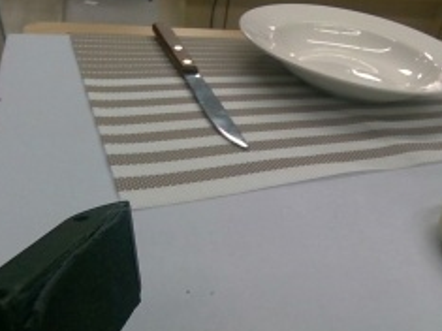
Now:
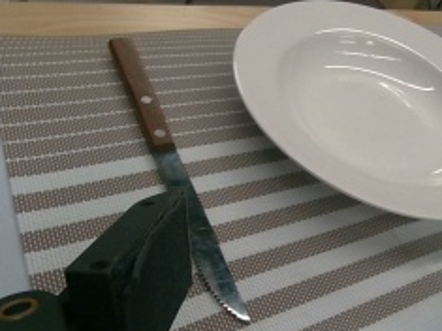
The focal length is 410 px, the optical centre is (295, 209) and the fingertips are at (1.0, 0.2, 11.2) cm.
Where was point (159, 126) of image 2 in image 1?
[186, 58]
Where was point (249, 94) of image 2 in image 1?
[253, 37]
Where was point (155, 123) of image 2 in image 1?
[183, 57]
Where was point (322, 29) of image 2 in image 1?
[304, 20]
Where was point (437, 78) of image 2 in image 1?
[389, 43]
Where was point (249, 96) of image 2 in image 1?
[253, 37]
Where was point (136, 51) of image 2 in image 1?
[172, 29]
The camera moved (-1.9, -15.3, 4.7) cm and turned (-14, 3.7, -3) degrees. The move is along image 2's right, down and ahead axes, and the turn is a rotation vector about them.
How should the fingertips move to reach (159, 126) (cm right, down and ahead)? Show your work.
Same point in image 1: (186, 58)
Lens distortion: small
Corrected for the turn = (186, 58) rotated by (14, -3.7, 3) degrees = (152, -82)
Parallax in y = -82 − 126 = -208 px
Pixels from centre = -82 − 209 = -291 px
Depth = (focal length × move down − pixels from centre × move ahead) ÷ parallax = (410 × (-15.3) − (-291) × 4.7) ÷ (-208) = (-6273 − (-1367.7)) ÷ (-208) = -4905.3 ÷ (-208) = 23.6 cm
Right of the camera = (x − centre x) × depth ÷ focal length = (159 − 295) × 23.6 ÷ 410 = -7.8 cm
Down from the camera = (y − centre y) × depth ÷ focal length = (126 − 209) × 23.6 ÷ 410 = -4.8 cm
From the fingertips = (right, down, depth) − fingertips = (-7.8, -4.8, 23.6) − (1.0, 0.2, 11.2) = (-8.8, -5.0, 12.4) cm
Between the fingers? no
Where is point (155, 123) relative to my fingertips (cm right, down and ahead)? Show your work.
Same point in image 1: (183, 57)
Lens distortion: small
Corrected for the turn = (183, 57) rotated by (14, -3.7, 3) degrees = (148, -84)
Parallax in y = -84 − 123 = -207 px
Pixels from centre = -84 − 209 = -293 px
Depth = (focal length × move down − pixels from centre × move ahead) ÷ parallax = (410 × (-15.3) − (-293) × 4.7) ÷ (-207) = (-6273 − (-1377.1)) ÷ (-207) = -4895.9 ÷ (-207) = 23.7 cm
Right of the camera = (x − centre x) × depth ÷ focal length = (155 − 295) × 23.7 ÷ 410 = -8.1 cm
Down from the camera = (y − centre y) × depth ÷ focal length = (123 − 209) × 23.7 ÷ 410 = -5.0 cm
From the fingertips = (right, down, depth) − fingertips = (-8.1, -5.0, 23.7) − (1.0, 0.2, 11.2) = (-9.1, -5.2, 12.5) cm
Between the fingers? no
